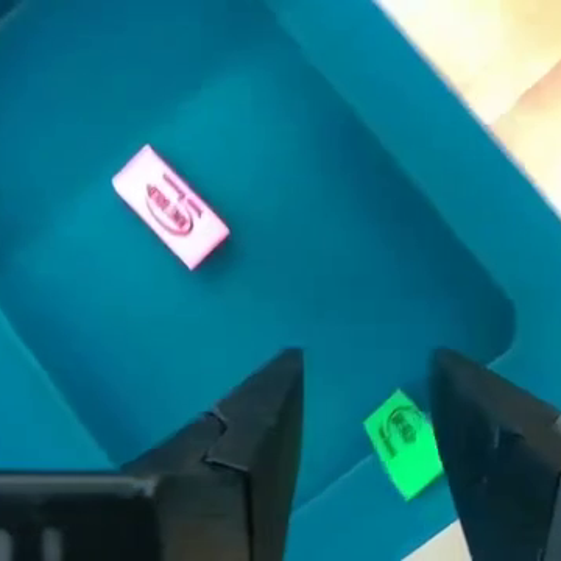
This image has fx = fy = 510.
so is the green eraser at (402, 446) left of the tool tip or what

no

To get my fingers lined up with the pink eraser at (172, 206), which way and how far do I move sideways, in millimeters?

left by 71 millimeters

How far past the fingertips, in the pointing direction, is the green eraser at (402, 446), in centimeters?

approx. 3.9 centimeters

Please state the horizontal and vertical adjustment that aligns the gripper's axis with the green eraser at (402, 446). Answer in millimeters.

right by 14 millimeters / down by 49 millimeters

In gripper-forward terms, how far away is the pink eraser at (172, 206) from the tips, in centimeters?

approx. 9.6 centimeters

